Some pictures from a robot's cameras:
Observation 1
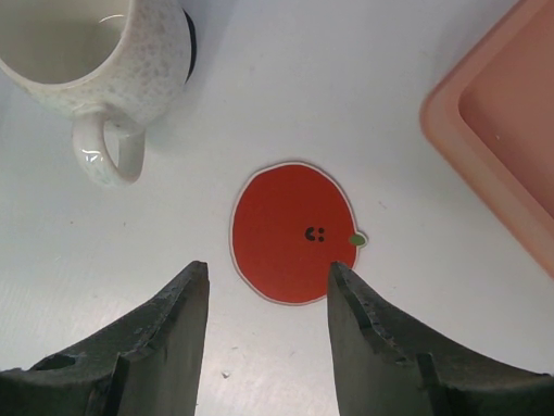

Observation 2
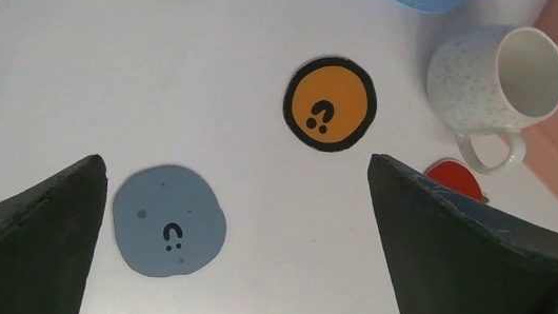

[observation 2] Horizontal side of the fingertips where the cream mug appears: right
